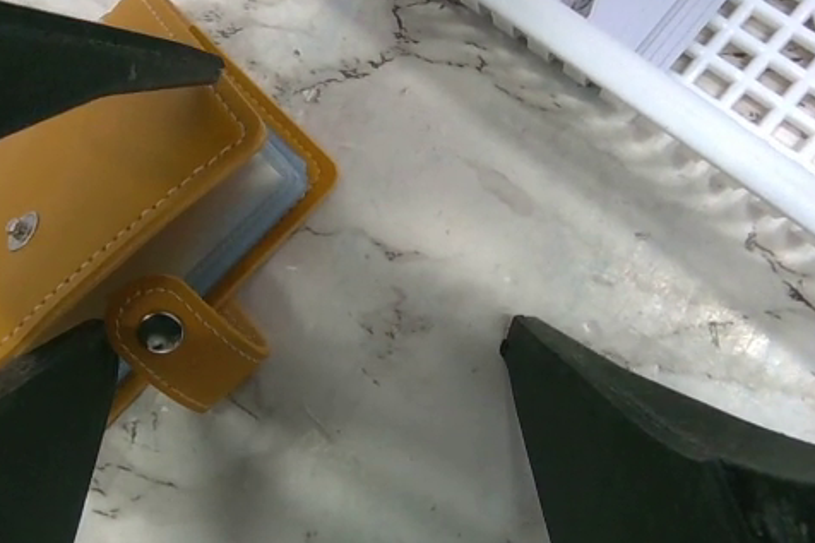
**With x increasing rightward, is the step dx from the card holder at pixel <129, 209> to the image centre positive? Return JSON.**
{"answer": "yes"}

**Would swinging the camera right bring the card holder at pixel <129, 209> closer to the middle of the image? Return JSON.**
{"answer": "no"}

